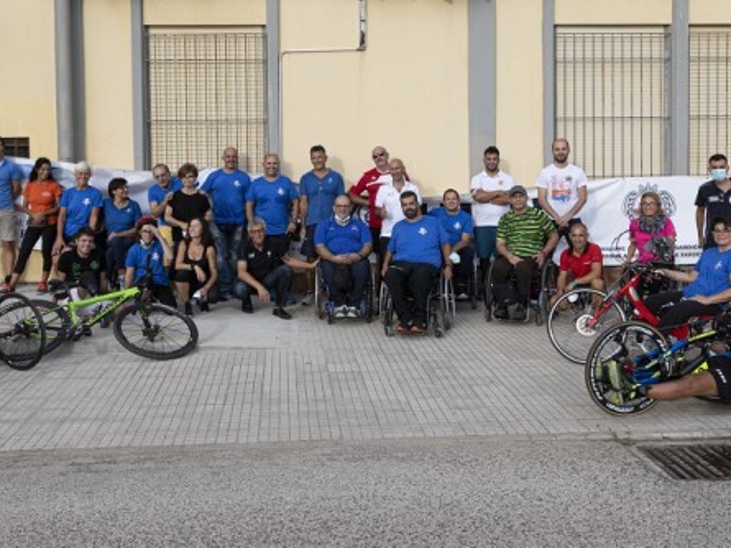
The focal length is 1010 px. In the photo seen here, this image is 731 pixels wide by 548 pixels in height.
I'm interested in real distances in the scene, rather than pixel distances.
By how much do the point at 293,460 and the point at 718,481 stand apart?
8.60 feet

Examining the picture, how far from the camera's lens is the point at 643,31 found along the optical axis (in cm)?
1398

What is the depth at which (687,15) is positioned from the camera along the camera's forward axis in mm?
13812

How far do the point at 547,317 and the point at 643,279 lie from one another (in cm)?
129

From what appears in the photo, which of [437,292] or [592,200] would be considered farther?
[592,200]

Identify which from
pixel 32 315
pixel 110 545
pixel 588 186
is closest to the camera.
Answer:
pixel 110 545

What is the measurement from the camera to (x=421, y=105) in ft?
44.7

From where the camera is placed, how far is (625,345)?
24.5 feet

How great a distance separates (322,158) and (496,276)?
8.91 feet

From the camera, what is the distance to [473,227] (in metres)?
12.2

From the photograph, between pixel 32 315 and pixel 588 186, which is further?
pixel 588 186

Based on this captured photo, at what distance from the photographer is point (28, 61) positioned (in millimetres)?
13393

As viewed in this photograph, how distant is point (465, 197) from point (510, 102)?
1.79 meters

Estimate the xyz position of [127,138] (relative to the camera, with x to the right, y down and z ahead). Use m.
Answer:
(-3.20, -1.82, 13.59)

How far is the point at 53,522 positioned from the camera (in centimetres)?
534

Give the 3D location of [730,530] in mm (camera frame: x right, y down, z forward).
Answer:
(1837, 1295, 5069)

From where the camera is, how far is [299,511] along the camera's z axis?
17.9ft

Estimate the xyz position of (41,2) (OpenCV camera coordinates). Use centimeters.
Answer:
(-427, -359, 1336)

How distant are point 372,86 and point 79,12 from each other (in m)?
4.00

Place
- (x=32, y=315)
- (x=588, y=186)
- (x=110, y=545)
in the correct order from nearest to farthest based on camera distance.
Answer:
(x=110, y=545), (x=32, y=315), (x=588, y=186)

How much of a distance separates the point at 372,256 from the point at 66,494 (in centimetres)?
739

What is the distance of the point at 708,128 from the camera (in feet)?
46.3

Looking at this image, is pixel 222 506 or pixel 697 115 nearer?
pixel 222 506
